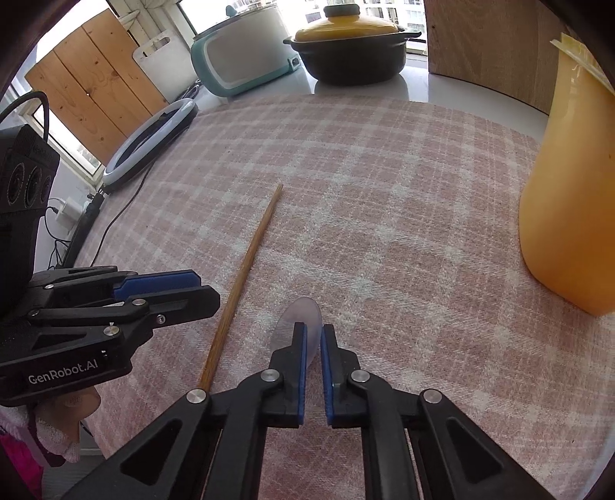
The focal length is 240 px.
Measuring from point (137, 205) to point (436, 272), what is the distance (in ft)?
1.20

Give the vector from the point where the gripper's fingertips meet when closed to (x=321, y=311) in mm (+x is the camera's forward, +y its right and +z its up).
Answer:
(11, 6, 10)

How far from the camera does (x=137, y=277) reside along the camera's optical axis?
11.4 cm

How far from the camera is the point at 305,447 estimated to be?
108mm

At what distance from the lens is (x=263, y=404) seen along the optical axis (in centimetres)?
6.8

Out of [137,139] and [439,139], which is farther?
[137,139]

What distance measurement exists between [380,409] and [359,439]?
6.6cm

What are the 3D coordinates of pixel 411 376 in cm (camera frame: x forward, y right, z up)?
(11.1, 5.5, -6.0)

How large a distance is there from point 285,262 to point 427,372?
11.3 cm

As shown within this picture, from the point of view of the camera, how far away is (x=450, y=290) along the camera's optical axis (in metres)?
0.12

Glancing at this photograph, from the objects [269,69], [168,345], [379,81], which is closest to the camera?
[168,345]

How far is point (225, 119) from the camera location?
11.31 inches

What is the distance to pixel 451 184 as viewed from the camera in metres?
0.15

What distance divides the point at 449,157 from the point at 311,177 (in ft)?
0.40

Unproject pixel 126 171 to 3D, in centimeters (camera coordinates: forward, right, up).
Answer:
(29.2, -31.8, 16.6)

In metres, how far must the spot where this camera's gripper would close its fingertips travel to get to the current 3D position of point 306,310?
0.01

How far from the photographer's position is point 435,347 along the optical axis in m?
0.11

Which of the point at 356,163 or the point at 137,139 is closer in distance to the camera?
the point at 356,163

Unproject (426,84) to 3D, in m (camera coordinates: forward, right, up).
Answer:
(0.220, 0.160, 0.251)

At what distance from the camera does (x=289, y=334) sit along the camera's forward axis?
13.6cm

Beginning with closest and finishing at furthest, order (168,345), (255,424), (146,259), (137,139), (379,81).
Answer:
(255,424) < (168,345) < (146,259) < (379,81) < (137,139)

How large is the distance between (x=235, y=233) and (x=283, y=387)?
0.14m

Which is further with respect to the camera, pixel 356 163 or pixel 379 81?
pixel 379 81

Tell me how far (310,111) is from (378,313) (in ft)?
0.78

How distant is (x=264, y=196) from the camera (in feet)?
0.63

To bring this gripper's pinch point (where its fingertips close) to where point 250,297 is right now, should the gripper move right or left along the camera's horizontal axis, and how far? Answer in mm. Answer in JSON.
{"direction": "left", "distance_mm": 42}

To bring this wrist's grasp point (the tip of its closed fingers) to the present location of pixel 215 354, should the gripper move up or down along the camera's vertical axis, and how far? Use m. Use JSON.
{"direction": "down", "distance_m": 0.022}
